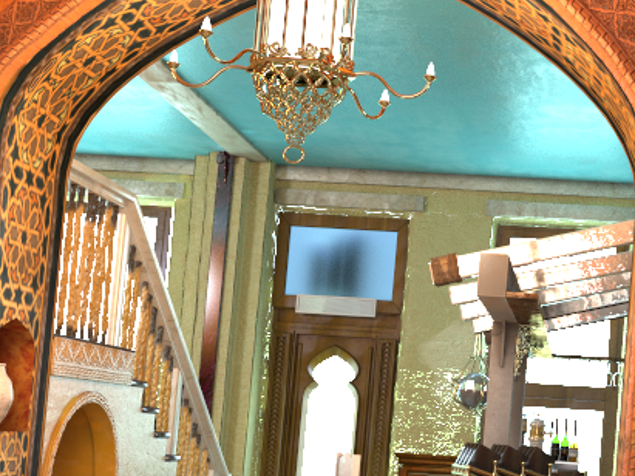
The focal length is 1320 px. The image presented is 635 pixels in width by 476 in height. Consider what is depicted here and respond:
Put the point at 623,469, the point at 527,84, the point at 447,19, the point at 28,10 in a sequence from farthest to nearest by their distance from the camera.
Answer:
the point at 527,84 → the point at 447,19 → the point at 28,10 → the point at 623,469

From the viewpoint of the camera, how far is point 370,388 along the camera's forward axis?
1506 centimetres

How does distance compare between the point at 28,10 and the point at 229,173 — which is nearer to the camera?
the point at 28,10

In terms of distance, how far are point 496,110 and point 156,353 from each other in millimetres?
3683

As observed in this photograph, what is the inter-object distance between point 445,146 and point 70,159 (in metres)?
5.65

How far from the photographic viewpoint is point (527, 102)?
38.0 feet

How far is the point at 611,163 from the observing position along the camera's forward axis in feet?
44.6

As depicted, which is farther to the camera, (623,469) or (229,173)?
(229,173)

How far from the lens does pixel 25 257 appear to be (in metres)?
8.13

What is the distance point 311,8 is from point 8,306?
112 inches

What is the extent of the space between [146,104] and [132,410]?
392cm

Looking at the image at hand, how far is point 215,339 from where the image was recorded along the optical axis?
14613mm

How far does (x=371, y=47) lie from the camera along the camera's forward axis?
10.4 metres

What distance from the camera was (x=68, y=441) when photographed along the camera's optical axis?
9.78 m

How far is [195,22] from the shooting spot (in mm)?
8515

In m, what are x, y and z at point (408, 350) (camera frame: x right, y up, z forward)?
(1.03, -1.26, 14.79)

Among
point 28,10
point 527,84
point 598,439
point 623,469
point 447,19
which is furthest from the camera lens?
point 598,439

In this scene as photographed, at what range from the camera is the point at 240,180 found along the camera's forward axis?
14.9 meters

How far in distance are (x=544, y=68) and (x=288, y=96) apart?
4.74 metres

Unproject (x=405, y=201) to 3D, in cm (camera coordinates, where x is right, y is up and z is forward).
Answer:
(99, 40, 1501)

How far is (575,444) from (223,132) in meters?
4.80

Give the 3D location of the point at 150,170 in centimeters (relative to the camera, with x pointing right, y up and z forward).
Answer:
(-188, 73, 1563)
